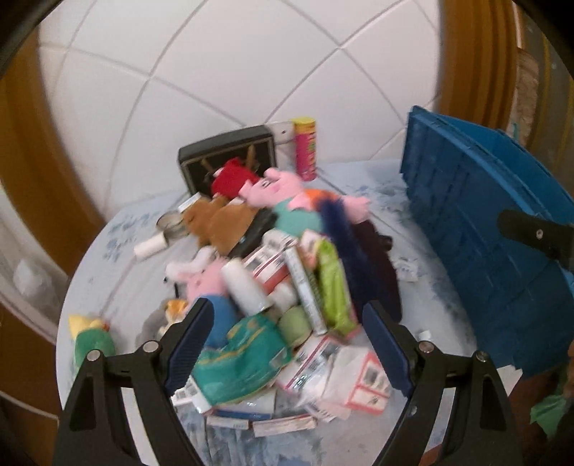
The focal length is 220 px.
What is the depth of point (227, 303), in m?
0.350
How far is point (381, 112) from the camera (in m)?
0.668
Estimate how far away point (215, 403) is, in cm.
22.6
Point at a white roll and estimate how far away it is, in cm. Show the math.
Position in the image: (250, 296)
Edge pixels: (232, 297), (255, 279)
Size in pixels = √((255 - 232)² + (297 - 279)²) = 29 px
Physical size ≈ 4.7 cm
Depth = focal length · physical size / size in pixels = 220 · 4.7 / 29 = 35.7 cm
